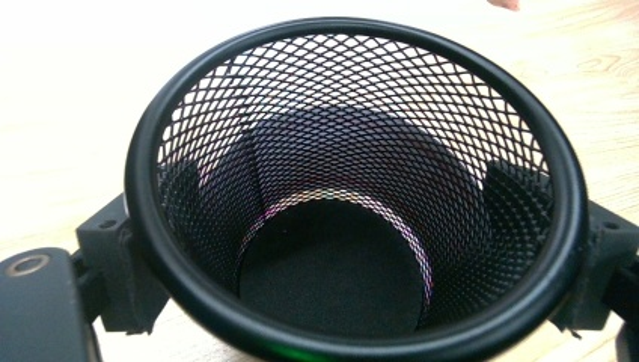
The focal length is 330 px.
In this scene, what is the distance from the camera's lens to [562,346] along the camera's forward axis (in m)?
0.151

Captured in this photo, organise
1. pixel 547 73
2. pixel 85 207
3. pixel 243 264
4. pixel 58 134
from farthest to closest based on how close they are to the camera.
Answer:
pixel 547 73
pixel 58 134
pixel 85 207
pixel 243 264

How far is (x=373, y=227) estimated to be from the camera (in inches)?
6.33

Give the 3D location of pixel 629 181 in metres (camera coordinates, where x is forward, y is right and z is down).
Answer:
(0.220, 0.209, 0.000)

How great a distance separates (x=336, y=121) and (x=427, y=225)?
2.27 inches

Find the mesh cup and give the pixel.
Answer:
(354, 187)

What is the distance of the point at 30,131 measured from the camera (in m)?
0.209

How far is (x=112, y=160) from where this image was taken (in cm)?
19.9

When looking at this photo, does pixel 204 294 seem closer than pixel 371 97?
Yes

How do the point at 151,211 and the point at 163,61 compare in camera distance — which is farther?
the point at 163,61

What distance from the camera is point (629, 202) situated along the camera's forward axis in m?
0.208

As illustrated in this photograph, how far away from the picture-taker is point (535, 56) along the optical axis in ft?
1.032

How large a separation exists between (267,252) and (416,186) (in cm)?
7.4

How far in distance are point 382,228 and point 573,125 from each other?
0.202 meters

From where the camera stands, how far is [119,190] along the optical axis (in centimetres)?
18.6

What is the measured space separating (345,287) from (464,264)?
5.5cm

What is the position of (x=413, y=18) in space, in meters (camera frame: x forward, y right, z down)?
(0.345, 0.100, -0.172)

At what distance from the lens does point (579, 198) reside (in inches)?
2.72
